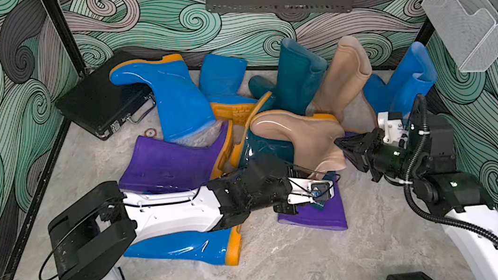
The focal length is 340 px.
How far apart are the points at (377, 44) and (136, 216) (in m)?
1.06
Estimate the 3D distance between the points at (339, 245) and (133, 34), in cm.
88.7
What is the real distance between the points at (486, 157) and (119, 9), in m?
1.14
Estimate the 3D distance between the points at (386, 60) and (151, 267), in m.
1.04
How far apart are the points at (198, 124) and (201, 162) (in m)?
0.13
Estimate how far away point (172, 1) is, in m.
1.08
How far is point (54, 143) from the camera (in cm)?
108.8
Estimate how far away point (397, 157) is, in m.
0.62
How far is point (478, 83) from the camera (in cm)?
92.9
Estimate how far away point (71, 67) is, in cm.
122.8
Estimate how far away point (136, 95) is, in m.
1.08
